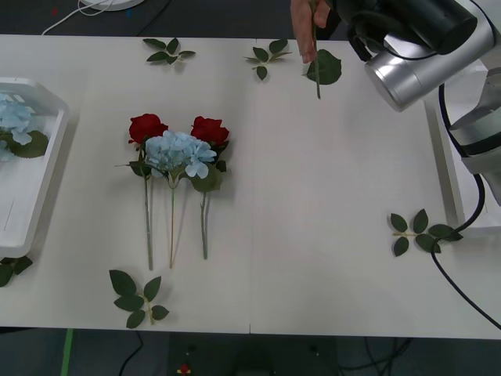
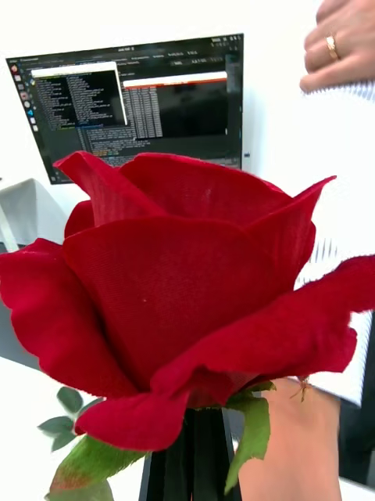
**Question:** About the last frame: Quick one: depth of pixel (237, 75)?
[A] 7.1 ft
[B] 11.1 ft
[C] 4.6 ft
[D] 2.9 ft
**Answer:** [C] 4.6 ft

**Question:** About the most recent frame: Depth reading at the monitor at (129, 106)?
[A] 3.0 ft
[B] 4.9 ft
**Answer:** [B] 4.9 ft

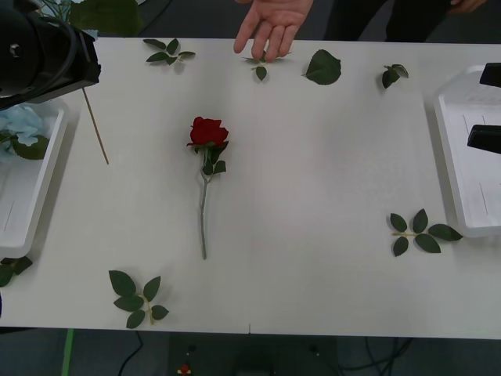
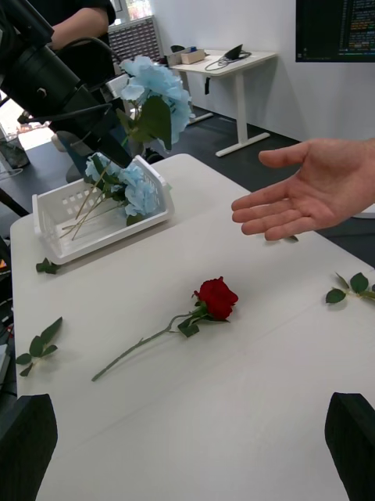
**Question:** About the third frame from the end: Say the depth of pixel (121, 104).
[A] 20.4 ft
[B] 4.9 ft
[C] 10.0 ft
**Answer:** [B] 4.9 ft

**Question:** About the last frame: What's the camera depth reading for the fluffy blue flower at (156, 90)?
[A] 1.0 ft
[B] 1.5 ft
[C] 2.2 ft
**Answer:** [B] 1.5 ft

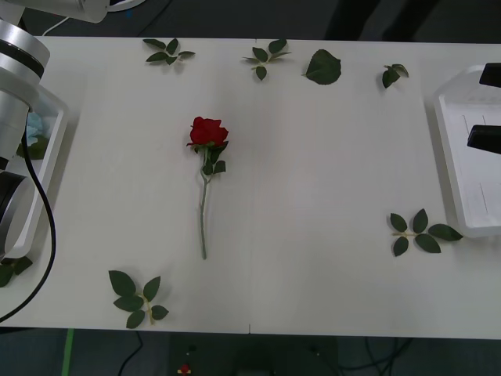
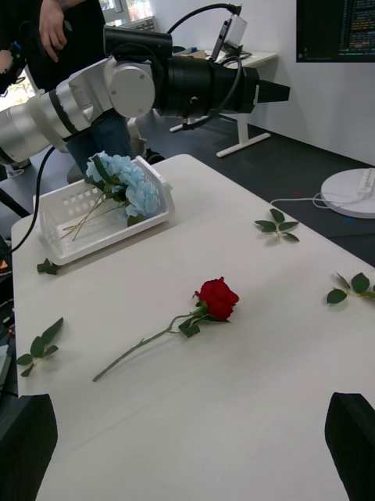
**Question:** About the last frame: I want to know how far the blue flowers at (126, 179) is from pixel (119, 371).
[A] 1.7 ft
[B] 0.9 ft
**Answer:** [A] 1.7 ft

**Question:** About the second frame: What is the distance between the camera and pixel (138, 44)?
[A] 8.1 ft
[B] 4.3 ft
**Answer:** [B] 4.3 ft

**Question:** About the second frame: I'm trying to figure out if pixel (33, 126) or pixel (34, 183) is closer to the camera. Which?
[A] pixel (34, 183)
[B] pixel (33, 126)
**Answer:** [B] pixel (33, 126)

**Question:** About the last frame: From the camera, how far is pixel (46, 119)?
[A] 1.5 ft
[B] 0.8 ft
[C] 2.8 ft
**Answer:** [A] 1.5 ft

